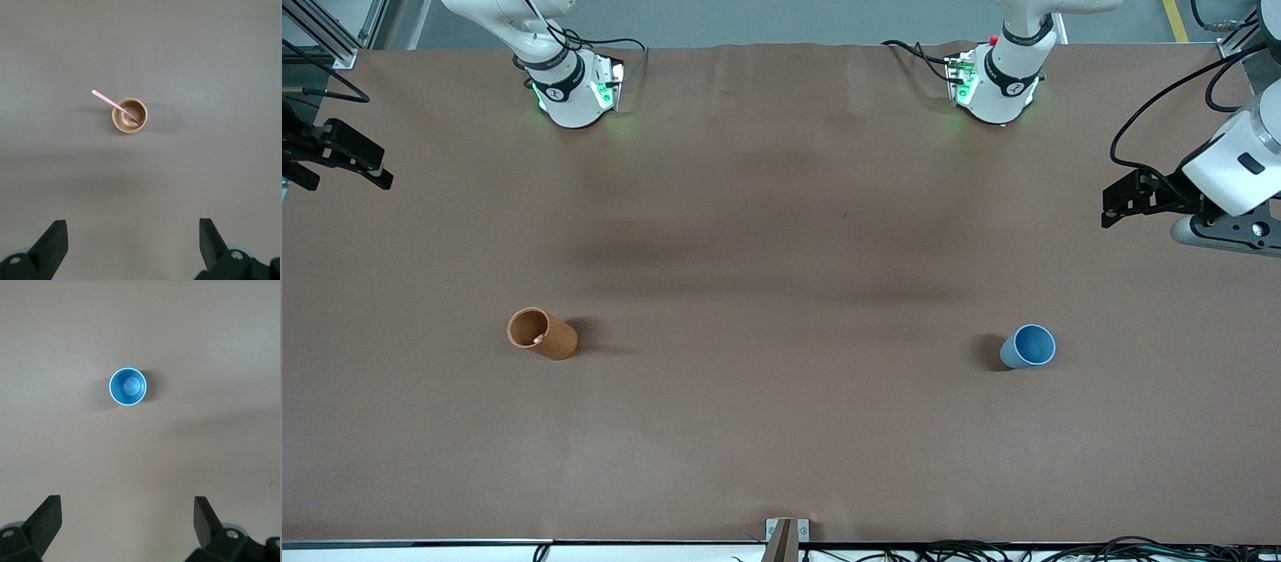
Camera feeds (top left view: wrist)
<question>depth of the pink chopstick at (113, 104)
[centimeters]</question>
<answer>49.4</answer>
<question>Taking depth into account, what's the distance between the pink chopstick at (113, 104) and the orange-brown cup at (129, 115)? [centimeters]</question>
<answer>8.3</answer>
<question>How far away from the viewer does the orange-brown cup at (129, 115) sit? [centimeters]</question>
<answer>56.9</answer>
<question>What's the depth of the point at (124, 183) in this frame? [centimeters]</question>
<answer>66.7</answer>
